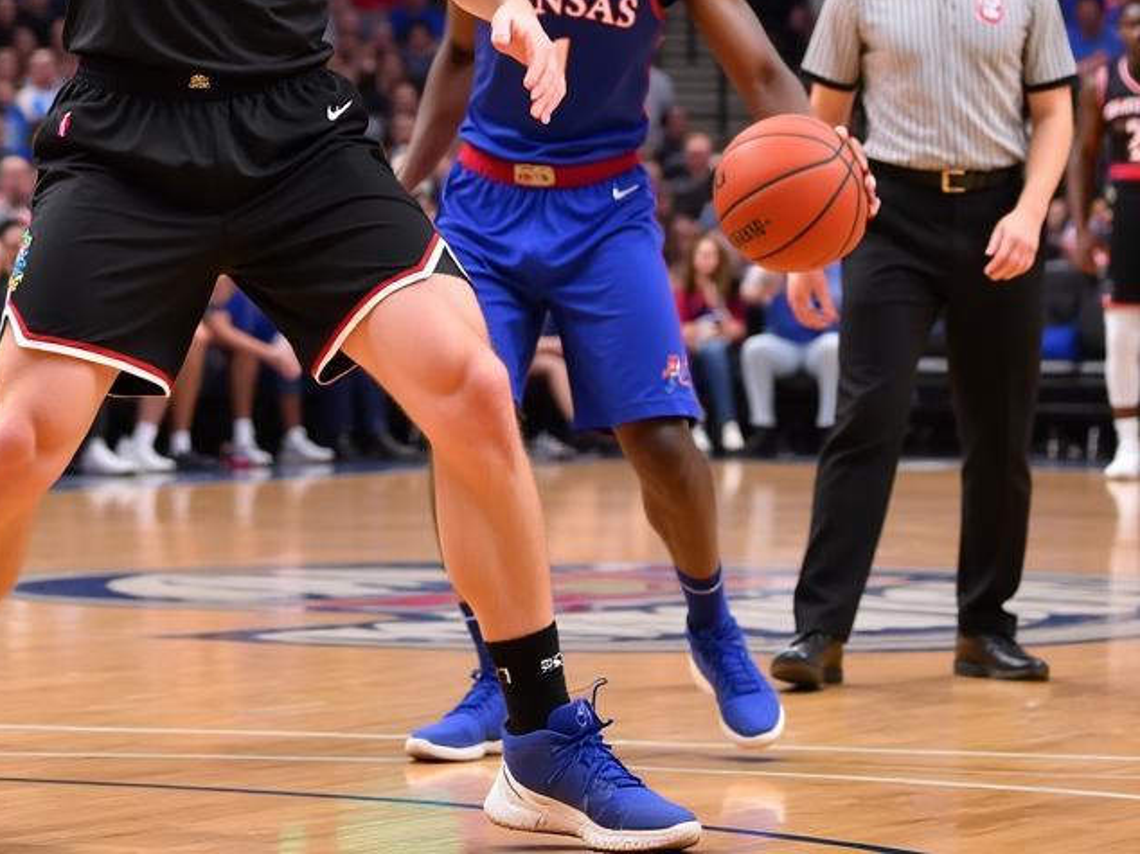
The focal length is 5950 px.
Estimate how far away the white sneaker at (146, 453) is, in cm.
2915.3
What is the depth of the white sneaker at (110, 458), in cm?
2899.0
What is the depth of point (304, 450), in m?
30.873
